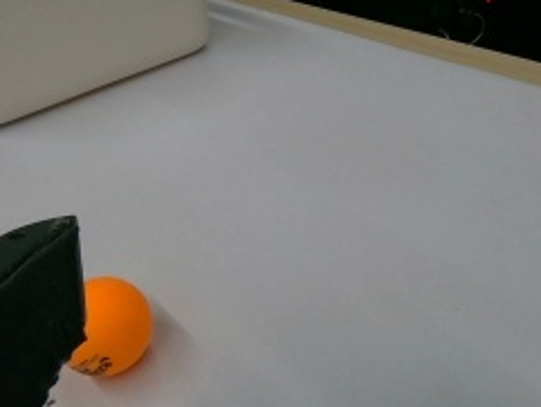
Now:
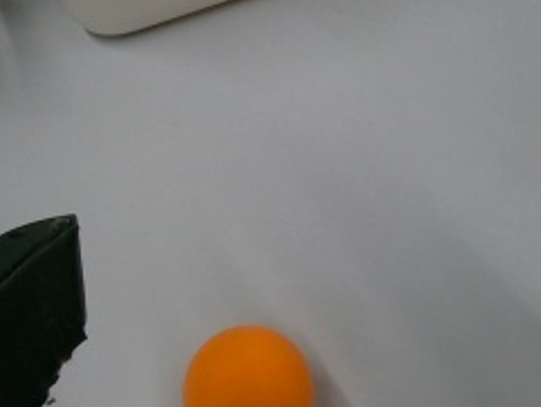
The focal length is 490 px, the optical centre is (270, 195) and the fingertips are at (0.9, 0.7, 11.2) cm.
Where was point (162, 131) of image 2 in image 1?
[36, 187]
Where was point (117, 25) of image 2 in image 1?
out of view
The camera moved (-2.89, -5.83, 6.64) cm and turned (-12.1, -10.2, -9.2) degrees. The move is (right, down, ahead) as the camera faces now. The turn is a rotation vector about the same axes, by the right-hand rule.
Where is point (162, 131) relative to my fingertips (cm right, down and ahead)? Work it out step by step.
Match in image 1: (36, 187)
Lens distortion: small
With the camera's turn undone = (36, 187) rotated by (12.1, 10.2, 9.2) degrees = (142, 56)
Parallax in y = 56 - 131 = -75 px
Pixels from centre = 56 - 195 = -139 px
Depth = (focal length * move down - pixels from centre * move ahead) / parallax = (490 * (-5.83) - (-139) * 6.64) / (-75) = (-2856.7 - (-922.96)) / (-75) = -1933.74 / (-75) = 25.8 cm
Right of the camera = (x - centre x) * depth / focal length = (162 - 270) * 25.8 / 490 = -5.7 cm
Down from the camera = (y - centre y) * depth / focal length = (131 - 195) * 25.8 / 490 = -3.4 cm
Offset = (right, down, depth) - fingertips = (-5.7, -3.4, 25.8) - (0.9, 0.7, 11.2) = (-6.6, -4.1, 14.6) cm
If I closed now, would that point be between the fingertips? no
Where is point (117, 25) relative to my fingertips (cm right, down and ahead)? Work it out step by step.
Match in image 1: out of view, so can't triangulate
Depth by eye: about 31.2 cm
Right of the camera = (x - centre x) * depth / focal length = (117 - 270) * 31.2 / 490 = -9.7 cm
Down from the camera = (y - centre y) * depth / focal length = (25 - 195) * 31.2 / 490 = -10.8 cm
Offset = (right, down, depth) - fingertips = (-9.7, -10.8, 31.2) - (0.9, 0.7, 11.2) = (-10.6, -11.5, 20.0) cm
If I closed now, would that point be between the fingertips? no
